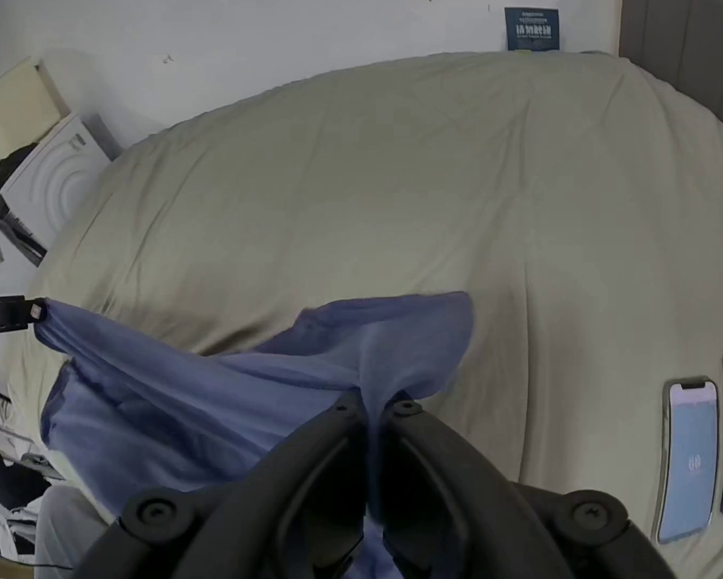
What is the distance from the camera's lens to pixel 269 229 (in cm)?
39.5

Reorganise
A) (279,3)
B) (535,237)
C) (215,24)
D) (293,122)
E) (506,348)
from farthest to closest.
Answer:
(215,24), (279,3), (293,122), (535,237), (506,348)

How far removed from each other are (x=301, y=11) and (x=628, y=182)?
973 mm

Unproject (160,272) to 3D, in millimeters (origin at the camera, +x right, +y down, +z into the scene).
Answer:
(-320, -21, 419)

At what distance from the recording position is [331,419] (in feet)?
0.294

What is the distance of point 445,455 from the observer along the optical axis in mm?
68

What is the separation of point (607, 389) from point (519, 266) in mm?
142

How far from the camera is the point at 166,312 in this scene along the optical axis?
0.368 m

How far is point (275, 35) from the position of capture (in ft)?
2.398

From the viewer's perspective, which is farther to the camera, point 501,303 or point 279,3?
point 279,3

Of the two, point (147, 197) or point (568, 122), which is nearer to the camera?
point (568, 122)

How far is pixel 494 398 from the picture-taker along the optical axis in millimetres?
219

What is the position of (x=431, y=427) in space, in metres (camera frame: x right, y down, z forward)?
(0.020, 0.040, 0.082)

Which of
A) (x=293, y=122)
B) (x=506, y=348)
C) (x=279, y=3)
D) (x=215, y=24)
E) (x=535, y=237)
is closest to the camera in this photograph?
(x=506, y=348)

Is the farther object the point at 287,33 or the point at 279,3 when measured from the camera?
the point at 287,33

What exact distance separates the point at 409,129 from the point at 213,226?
35.0cm

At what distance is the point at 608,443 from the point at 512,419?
0.290 ft

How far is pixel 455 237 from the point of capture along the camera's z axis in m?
0.306

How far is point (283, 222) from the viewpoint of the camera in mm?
395

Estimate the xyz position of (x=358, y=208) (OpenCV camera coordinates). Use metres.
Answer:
(-0.004, -0.101, 0.368)

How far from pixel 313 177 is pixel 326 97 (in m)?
0.345

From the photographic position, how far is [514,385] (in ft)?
0.719

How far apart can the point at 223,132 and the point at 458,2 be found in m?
0.771
